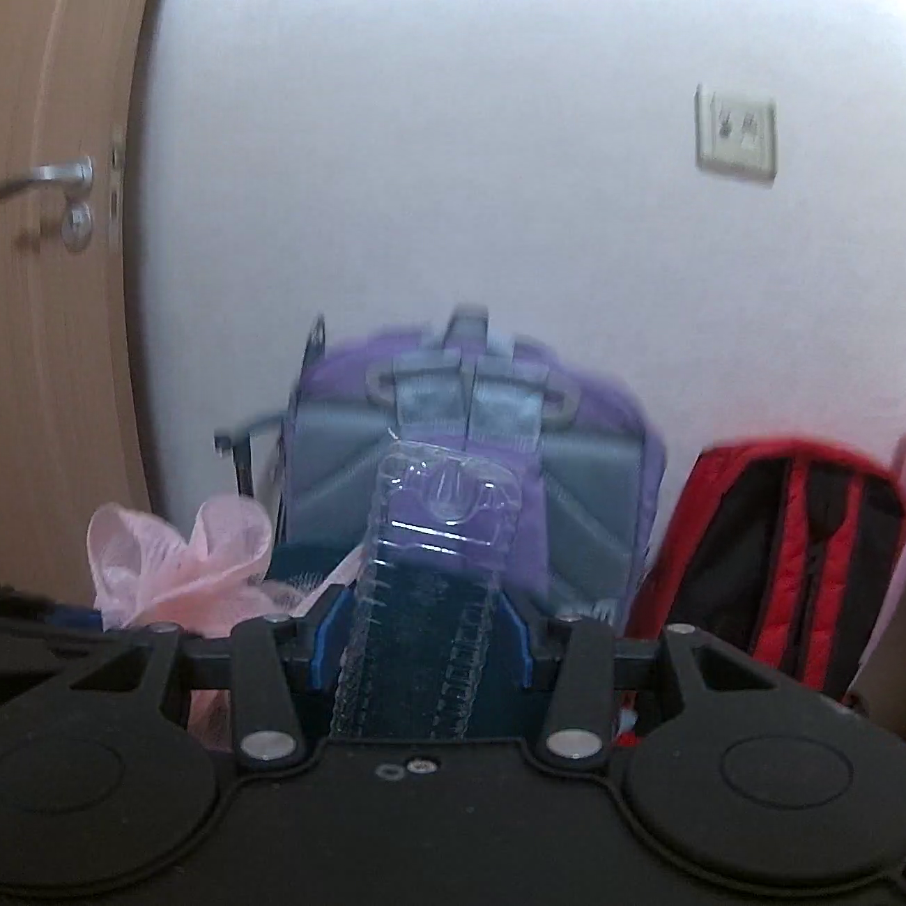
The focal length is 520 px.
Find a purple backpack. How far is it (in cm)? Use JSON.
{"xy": [587, 457], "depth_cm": 35.5}
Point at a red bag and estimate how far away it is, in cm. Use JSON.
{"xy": [784, 536], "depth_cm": 40.9}
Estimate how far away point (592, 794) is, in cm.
4.8
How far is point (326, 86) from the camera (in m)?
0.46
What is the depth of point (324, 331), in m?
0.57
